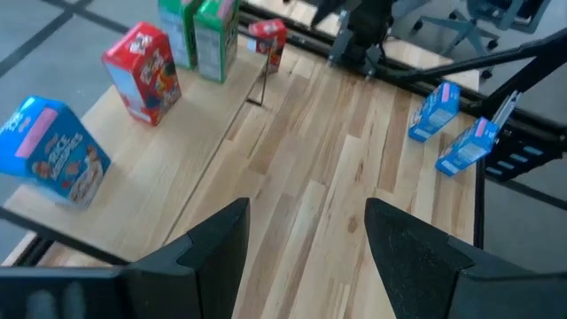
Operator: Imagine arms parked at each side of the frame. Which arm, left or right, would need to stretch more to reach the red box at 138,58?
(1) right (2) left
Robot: 1
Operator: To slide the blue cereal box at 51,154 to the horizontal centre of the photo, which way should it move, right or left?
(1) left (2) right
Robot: 2
